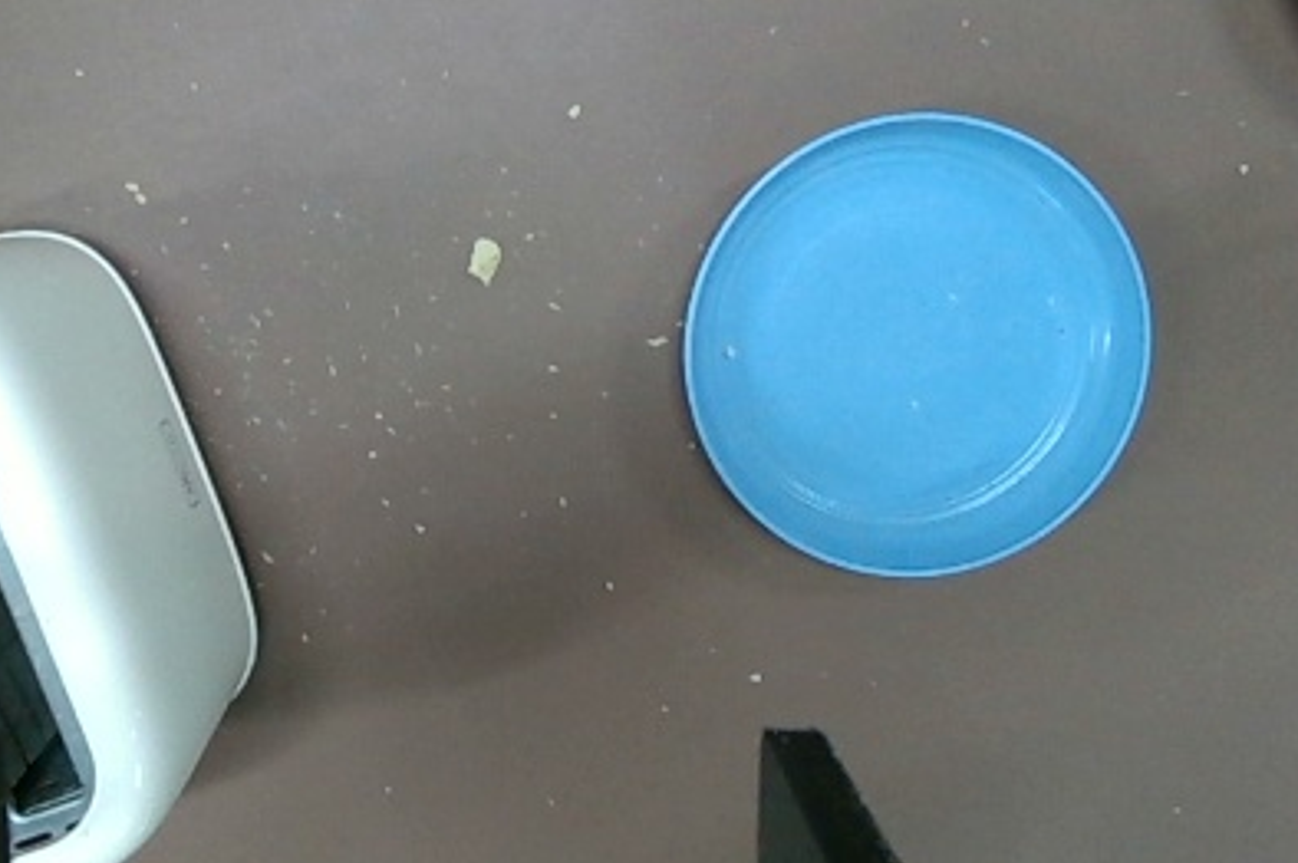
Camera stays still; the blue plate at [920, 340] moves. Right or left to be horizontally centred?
Left

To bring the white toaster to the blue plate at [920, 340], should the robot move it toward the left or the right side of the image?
Right

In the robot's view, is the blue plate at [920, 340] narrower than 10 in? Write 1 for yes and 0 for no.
1

